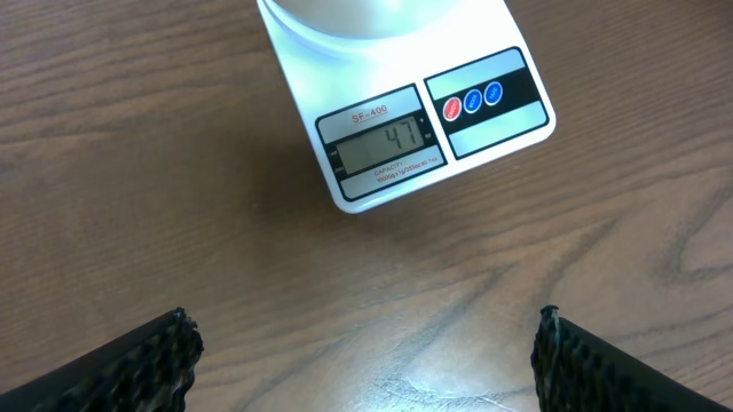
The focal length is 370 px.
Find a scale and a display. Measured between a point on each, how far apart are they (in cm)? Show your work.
Scale: at (424, 102), depth ~ 23.2 cm
Display: at (393, 139), depth ~ 22.8 cm
Offset in the image plane ~ 3.1 cm
Depth offset = 23.2 - 22.8 = 0.4 cm
Distance = sqrt(offset in the image plane**2 + depth offset**2) = sqrt(3.1**2 + 0.4**2) = 3.1 cm
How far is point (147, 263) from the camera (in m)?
0.223
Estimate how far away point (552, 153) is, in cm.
24.8
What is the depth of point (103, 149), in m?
0.234
